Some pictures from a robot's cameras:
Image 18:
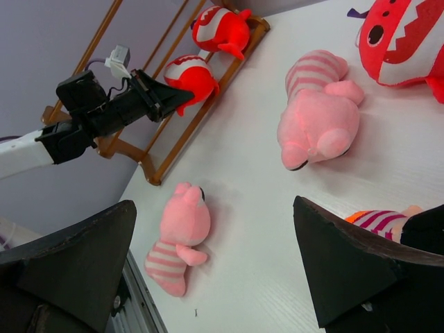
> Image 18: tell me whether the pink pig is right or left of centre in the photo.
right
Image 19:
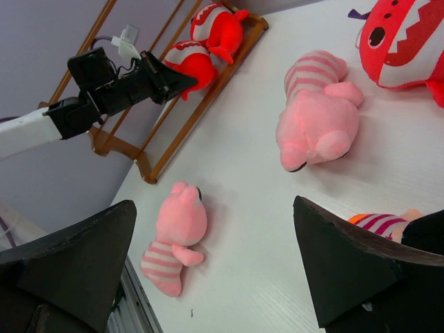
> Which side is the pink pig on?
right
